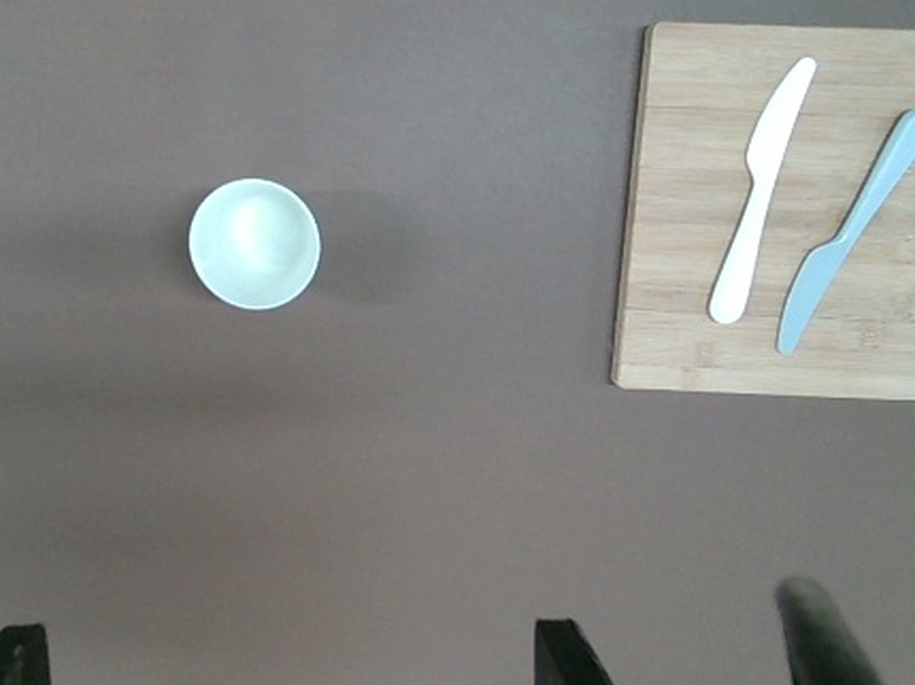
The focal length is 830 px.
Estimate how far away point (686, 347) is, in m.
0.548
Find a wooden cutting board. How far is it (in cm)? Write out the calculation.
Position in the image: (905, 328)
Edges: (816, 393), (830, 28)
Size in the image = √((830 - 816)² + (393 - 28)²) = 365 px
Physical size ≈ 23.5 cm
Depth = focal length × physical size / size in the image = 830 × 23.5 / 365 = 53.4 cm
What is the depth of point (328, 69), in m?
0.536
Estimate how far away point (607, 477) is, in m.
0.582
